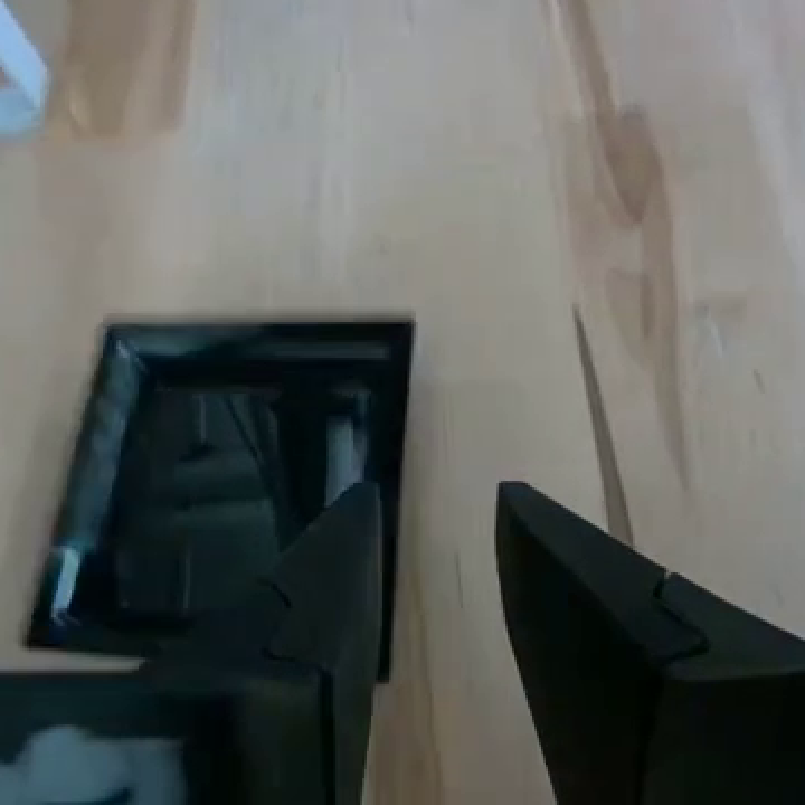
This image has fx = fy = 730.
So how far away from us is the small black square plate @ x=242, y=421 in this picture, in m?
0.139 m
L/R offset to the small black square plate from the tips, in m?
left: 0.037 m
